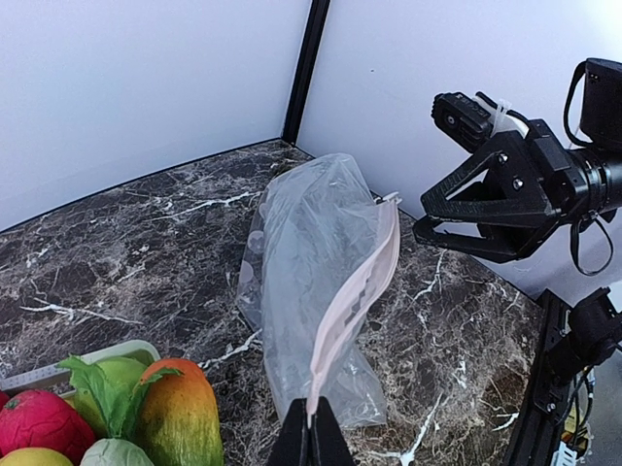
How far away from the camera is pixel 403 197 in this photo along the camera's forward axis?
0.72 m

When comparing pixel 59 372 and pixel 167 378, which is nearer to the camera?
pixel 167 378

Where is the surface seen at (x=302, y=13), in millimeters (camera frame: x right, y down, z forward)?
(0, -507, 648)

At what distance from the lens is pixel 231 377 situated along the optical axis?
0.32 metres

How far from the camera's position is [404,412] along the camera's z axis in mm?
325

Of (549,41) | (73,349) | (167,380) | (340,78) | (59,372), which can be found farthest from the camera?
(340,78)

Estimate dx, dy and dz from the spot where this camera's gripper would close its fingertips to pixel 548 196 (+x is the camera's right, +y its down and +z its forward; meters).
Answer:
(0.154, -0.078, 0.078)

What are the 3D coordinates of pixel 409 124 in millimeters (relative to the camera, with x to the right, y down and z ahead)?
(222, -228, 643)

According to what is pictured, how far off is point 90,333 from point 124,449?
25.1 centimetres

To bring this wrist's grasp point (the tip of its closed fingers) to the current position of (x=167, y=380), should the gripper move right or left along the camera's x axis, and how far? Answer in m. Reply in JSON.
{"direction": "left", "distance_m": 0.081}

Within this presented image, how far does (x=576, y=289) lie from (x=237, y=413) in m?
0.67

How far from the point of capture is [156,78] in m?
0.50

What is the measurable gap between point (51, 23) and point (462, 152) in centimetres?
73.4

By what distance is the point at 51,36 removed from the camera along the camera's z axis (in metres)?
0.32

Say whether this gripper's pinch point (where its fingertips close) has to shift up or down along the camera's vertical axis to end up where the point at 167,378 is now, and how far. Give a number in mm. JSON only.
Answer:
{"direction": "down", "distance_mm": 30}

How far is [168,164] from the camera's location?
0.63 metres

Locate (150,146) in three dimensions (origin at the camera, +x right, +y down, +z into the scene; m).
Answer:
(-0.286, -0.166, 0.567)

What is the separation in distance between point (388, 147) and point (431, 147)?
0.10m

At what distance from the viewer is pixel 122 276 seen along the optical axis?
0.39 metres

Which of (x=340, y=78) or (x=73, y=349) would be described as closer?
(x=73, y=349)

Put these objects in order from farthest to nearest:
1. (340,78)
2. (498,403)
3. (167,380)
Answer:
(340,78)
(498,403)
(167,380)

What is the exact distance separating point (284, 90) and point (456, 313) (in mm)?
621

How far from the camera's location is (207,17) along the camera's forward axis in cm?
49.5

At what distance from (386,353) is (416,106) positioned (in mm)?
488

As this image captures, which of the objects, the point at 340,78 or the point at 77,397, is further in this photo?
the point at 340,78

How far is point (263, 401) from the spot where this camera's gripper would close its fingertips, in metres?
0.25

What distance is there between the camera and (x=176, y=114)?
57.2 centimetres
